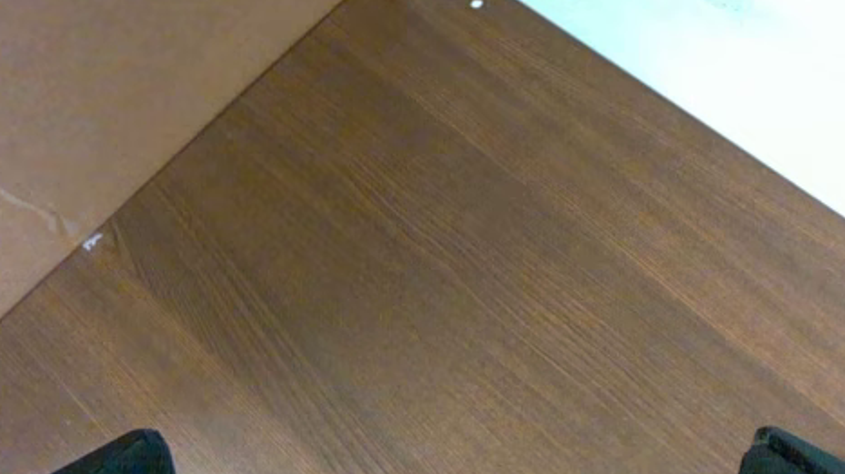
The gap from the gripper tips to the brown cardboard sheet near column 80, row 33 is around 433 millimetres.
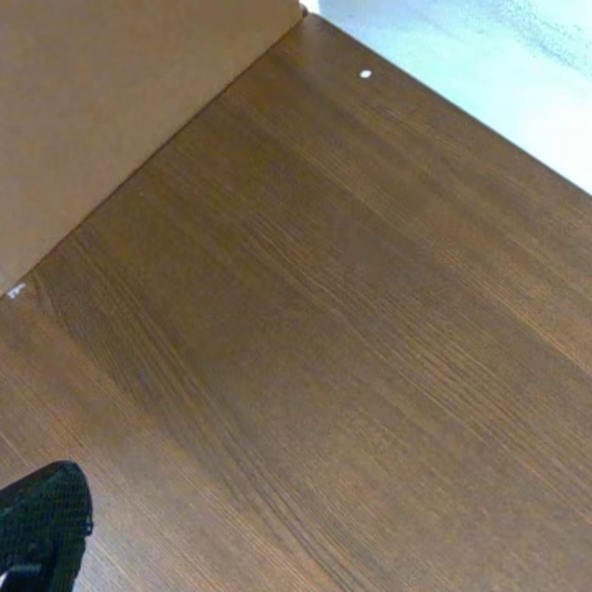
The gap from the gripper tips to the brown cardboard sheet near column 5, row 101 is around 433 millimetres.
